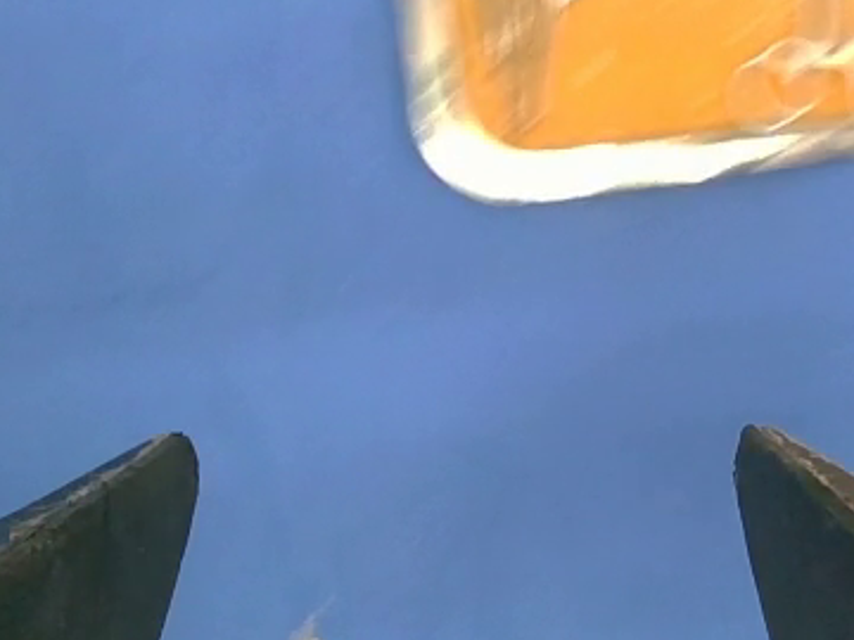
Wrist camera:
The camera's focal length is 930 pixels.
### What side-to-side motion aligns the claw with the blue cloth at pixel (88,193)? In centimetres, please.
Looks like 14.2 centimetres to the left.

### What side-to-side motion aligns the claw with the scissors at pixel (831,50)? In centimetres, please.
Looks like 14.1 centimetres to the right.

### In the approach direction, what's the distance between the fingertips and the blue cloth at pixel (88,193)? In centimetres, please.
That'd be 16.2 centimetres.

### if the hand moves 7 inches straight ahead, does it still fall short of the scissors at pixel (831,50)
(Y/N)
Y

